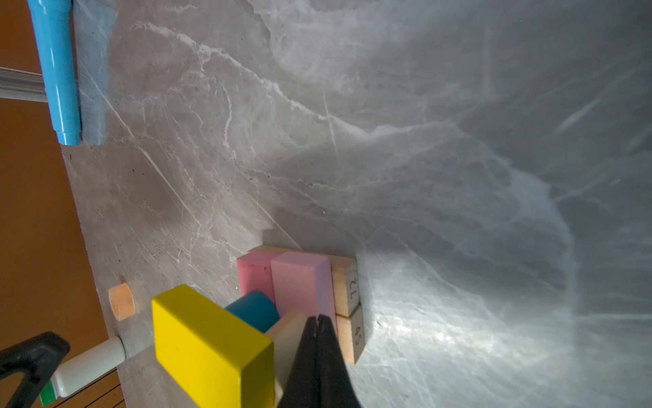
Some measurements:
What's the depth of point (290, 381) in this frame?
~6.3 cm

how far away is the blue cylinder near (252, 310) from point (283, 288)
~1.9 cm

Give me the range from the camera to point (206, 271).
~22.1 cm

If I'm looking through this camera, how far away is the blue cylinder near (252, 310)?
~11.8 cm

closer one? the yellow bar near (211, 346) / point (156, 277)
the yellow bar near (211, 346)

